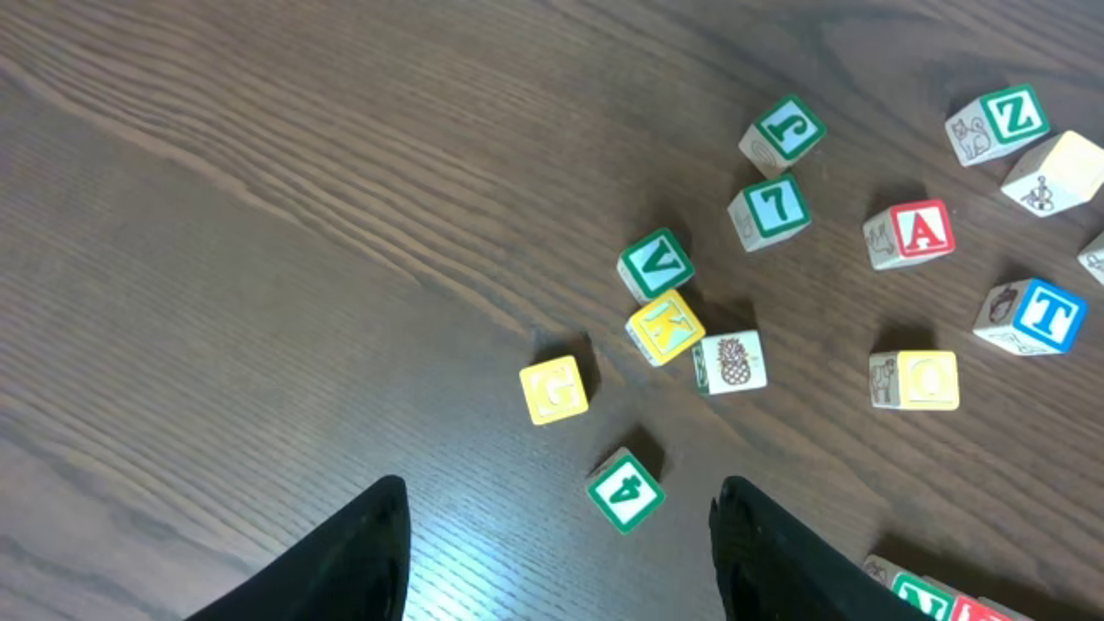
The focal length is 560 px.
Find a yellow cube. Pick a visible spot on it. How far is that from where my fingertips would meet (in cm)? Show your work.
Where the fingertips would meet: at (550, 509), depth ≈ 9.5 cm
Yellow cube: at (552, 388), depth ≈ 29.2 cm
Ahead = object depth − fingertip depth = 29.2 − 9.5 = 19.7 cm
Right of the fingertips ≈ -0.1 cm
Down from the fingertips ≈ 0.7 cm
Straight-line distance = √(ahead² + right² + down²) = √(19.7² + (-0.1)² + 0.7²) = 19.7 cm
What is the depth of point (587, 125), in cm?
34.3
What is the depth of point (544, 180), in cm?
34.0
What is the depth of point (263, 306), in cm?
33.6
